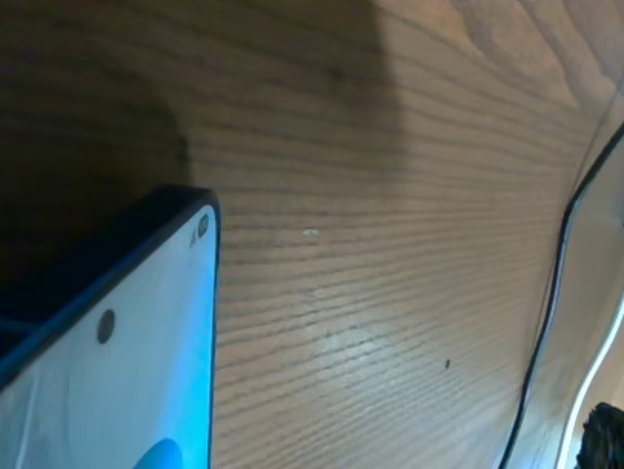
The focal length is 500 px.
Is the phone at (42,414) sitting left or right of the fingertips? Left, that's it.
